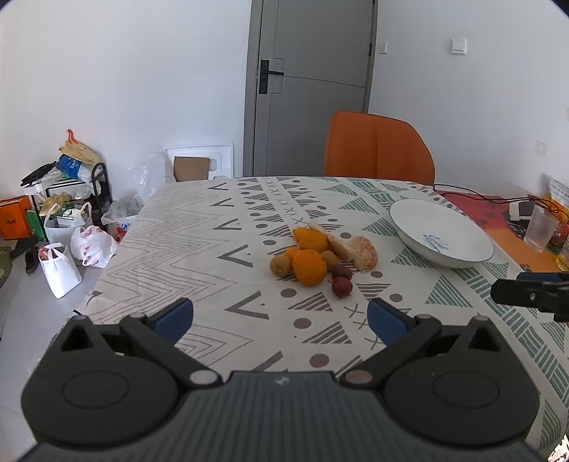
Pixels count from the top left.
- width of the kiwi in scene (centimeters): 2.6
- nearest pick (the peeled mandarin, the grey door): peeled mandarin
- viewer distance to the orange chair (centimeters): 90.9
